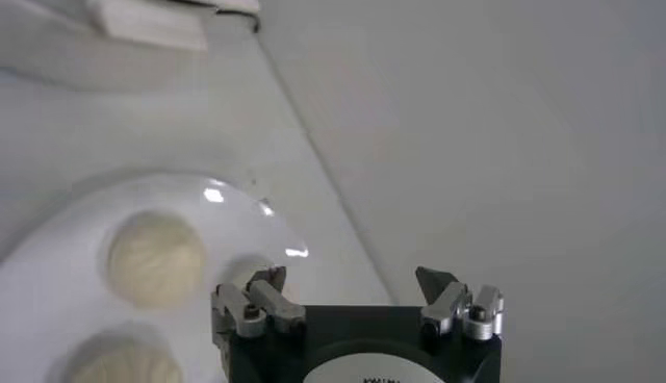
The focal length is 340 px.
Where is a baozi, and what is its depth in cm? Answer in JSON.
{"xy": [156, 257], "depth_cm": 31.7}
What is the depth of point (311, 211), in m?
0.502
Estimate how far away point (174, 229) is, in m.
0.335
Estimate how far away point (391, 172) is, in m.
0.538
